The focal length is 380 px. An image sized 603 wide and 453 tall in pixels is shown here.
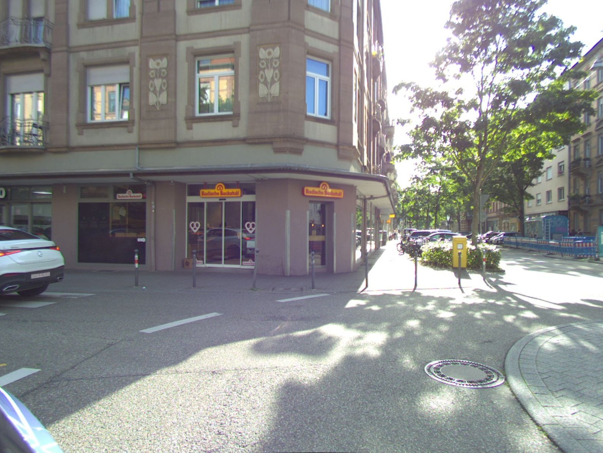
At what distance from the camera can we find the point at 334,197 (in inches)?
490

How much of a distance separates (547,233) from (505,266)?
2166 cm

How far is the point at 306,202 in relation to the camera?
39.3 feet

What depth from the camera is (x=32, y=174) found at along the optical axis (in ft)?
41.3

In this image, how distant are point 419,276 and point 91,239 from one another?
37.5ft

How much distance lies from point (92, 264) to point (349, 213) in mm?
9104

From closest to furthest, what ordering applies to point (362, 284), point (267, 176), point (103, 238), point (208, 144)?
point (362, 284) → point (267, 176) → point (208, 144) → point (103, 238)

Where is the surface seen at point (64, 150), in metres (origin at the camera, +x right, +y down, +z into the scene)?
(-8.41, -2.64, 13.72)

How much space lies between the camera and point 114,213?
13.5 meters

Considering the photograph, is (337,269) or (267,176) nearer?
(267,176)

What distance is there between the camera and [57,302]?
8.03m

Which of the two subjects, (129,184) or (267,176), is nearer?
(267,176)

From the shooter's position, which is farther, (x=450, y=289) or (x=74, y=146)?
(x=74, y=146)

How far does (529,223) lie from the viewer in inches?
1499

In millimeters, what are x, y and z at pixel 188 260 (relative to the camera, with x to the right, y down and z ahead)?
(-3820, 1110, 12949)

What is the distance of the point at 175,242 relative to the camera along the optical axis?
12.8 meters

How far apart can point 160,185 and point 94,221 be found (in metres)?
2.89

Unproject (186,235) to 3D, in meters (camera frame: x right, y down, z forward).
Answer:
(-4.00, 0.31, 13.31)

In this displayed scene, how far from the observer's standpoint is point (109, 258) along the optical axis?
13360 millimetres

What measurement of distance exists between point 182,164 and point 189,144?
676 mm

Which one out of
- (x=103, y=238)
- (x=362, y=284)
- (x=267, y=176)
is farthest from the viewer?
(x=103, y=238)

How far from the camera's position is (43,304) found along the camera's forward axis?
780cm

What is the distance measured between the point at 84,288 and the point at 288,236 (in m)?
5.56
